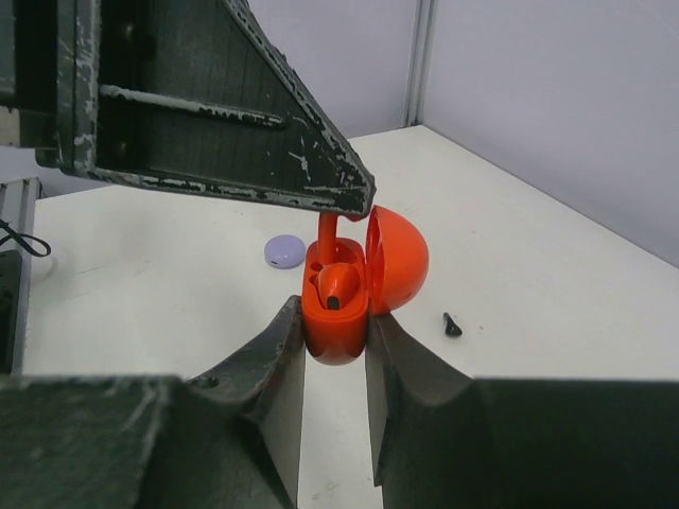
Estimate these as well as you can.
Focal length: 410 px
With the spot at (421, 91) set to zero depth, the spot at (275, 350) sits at -782 mm.
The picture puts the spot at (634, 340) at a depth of 413 mm.
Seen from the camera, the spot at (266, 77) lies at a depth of 114 mm.
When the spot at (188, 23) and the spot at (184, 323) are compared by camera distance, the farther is the spot at (184, 323).
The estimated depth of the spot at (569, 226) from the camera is 576 mm.
